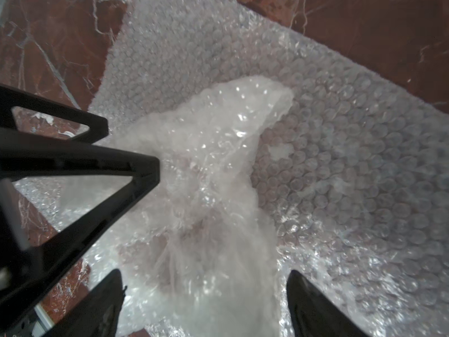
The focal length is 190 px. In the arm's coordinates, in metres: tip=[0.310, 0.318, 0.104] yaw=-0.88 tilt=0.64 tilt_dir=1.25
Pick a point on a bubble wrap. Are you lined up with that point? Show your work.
Bubble wrap: pixel (363, 178)
Spot straight below the gripper: (240, 233)
Error right in the picture ≈ 0.097 m
Error up in the picture ≈ 0.048 m
Picture right, in the arm's axes = (cos(yaw), sin(yaw)) = (cos(-0.88), sin(-0.88)) = (0.637, -0.771)
Picture up, in the arm's axes = (-sin(yaw), cos(yaw)) = (0.771, 0.637)
Move = error right * picture right + error up * picture up = 0.097 * (0.637, -0.771) + 0.048 * (0.771, 0.637) = (0.099, -0.044) m
Goal = tip + move = (0.310, 0.318) + (0.099, -0.044) = (0.409, 0.274) m
Distance to move = sqrt(0.099^2 + (-0.044)^2) = 0.108 m
Lined up (within 0.02 m)? 0.108 >= 0.02, so no
